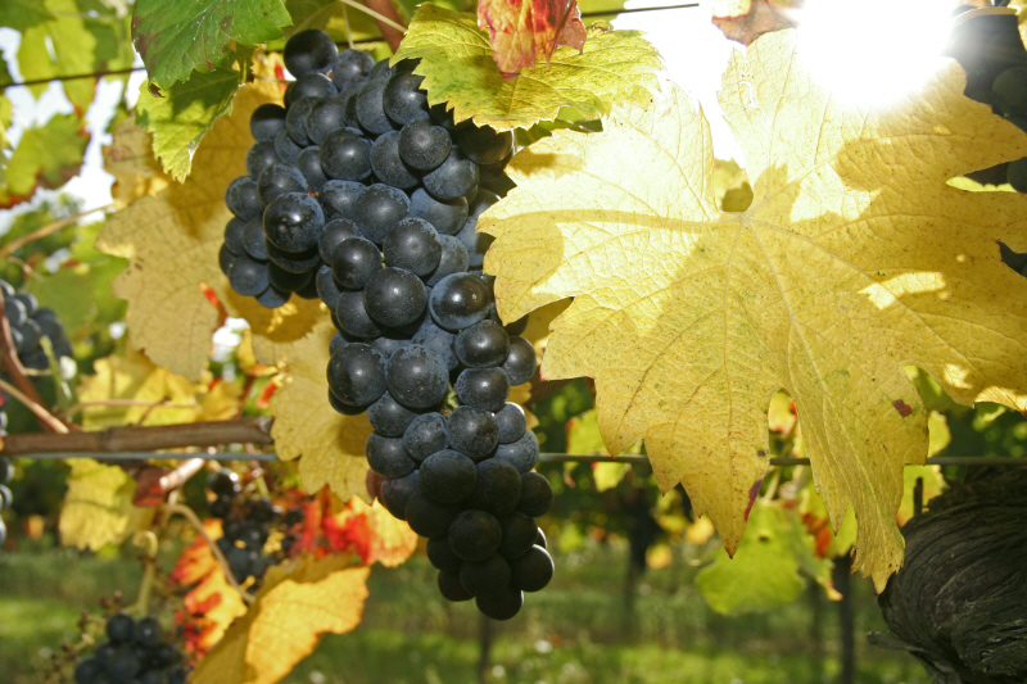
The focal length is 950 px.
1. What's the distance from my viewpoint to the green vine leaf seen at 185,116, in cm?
23.1 cm.
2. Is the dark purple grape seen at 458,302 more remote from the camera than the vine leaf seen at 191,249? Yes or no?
No.
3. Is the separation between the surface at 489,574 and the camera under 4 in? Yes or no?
No.
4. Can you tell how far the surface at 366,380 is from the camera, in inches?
8.2 in.
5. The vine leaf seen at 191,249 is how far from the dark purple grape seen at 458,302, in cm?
12.1 cm.
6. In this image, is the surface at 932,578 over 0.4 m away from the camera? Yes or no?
No.
